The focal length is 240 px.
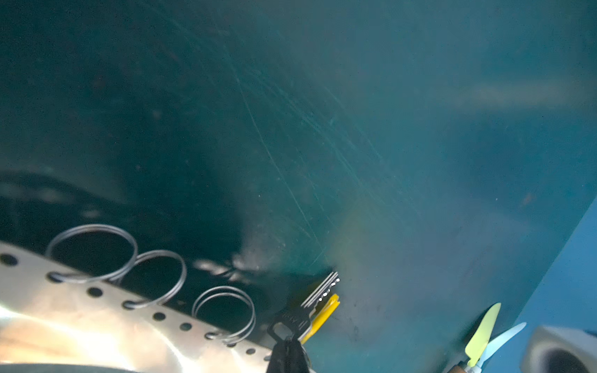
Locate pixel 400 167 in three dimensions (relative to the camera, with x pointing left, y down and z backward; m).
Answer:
(-0.062, -0.010, -0.149)

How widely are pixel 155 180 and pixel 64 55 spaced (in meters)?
0.038

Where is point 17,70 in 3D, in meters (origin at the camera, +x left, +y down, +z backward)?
(0.074, -0.028, -0.061)

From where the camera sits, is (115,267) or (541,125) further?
(541,125)

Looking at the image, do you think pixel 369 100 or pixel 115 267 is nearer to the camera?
pixel 115 267

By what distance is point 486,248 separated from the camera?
0.259 m

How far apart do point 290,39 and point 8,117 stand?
0.089 m

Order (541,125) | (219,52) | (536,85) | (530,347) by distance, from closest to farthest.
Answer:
(219,52) < (530,347) < (536,85) < (541,125)

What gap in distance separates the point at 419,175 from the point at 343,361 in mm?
148

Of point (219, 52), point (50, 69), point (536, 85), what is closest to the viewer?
point (50, 69)

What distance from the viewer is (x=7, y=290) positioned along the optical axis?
0.216 ft

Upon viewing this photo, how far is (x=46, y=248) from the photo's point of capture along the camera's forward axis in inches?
2.80

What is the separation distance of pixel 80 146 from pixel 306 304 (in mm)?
126

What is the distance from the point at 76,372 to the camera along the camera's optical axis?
81 mm

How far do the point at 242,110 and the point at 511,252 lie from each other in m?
0.372

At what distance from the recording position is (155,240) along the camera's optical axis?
88 mm

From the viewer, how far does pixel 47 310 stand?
2.83 inches

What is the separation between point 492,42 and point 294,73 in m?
0.137

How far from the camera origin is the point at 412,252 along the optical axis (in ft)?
0.609

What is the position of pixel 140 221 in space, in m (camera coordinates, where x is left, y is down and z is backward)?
(0.059, 0.012, -0.084)

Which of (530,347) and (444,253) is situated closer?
(530,347)

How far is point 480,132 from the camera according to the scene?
18.2 centimetres

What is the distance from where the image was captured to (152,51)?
75 millimetres
